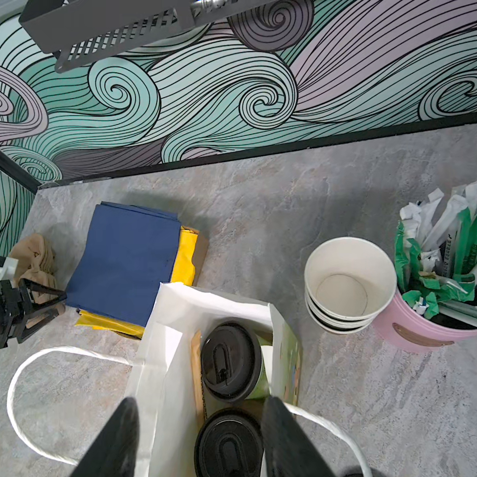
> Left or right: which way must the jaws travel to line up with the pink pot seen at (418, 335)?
Right.
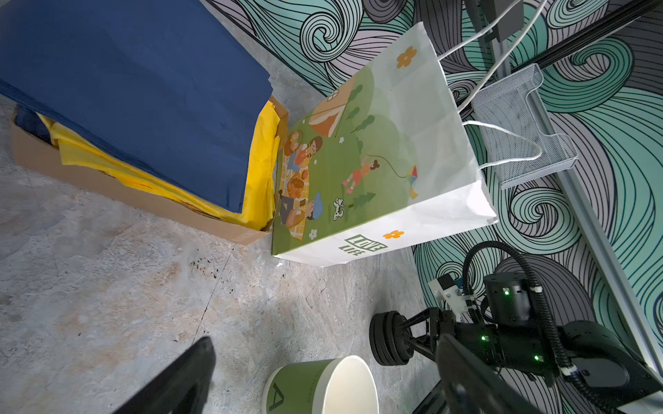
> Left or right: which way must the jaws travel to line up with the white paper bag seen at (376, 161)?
Right.
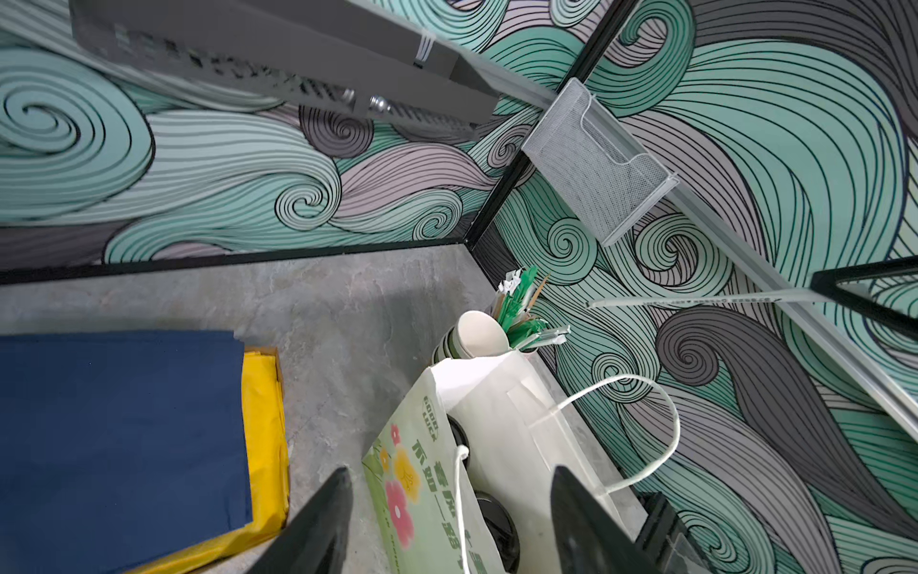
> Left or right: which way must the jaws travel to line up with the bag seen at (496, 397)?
Right.
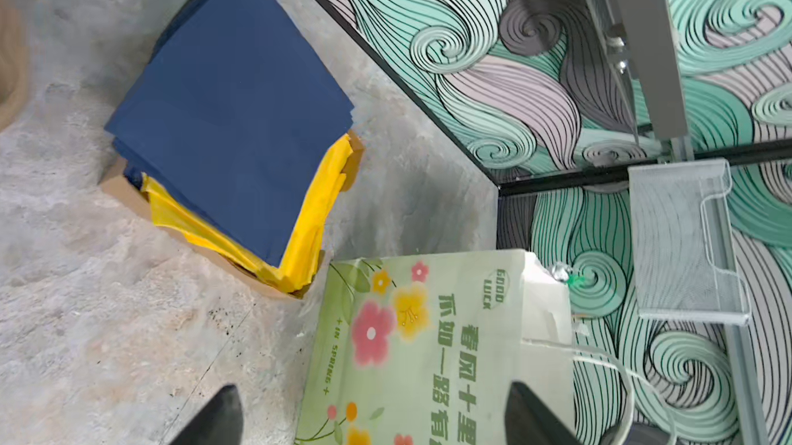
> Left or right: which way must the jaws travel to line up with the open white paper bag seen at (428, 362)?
Right.
